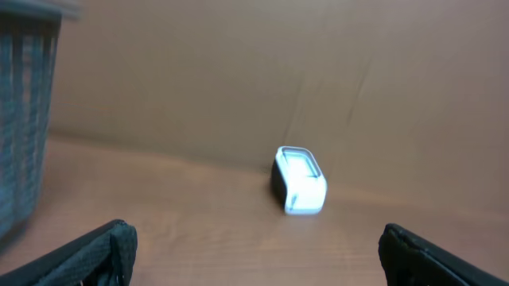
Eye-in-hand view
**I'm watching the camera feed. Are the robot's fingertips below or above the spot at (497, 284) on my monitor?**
The robot's fingertips appear above the spot at (497, 284) in the picture.

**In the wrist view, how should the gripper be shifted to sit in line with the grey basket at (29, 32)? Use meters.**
Translate 0.196 m left and 0.061 m up.

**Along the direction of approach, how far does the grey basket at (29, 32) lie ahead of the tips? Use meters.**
Something like 0.171 m.

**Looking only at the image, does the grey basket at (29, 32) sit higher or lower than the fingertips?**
In the image, the grey basket at (29, 32) appears higher than the fingertips.

